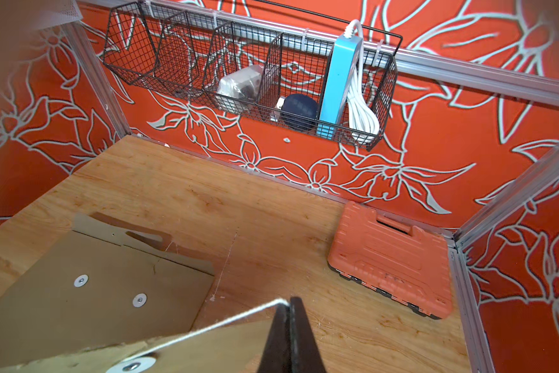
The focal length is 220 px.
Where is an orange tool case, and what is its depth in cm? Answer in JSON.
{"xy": [385, 254], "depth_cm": 52.0}
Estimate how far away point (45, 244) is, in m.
0.51
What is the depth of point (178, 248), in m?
0.53
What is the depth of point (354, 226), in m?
0.56
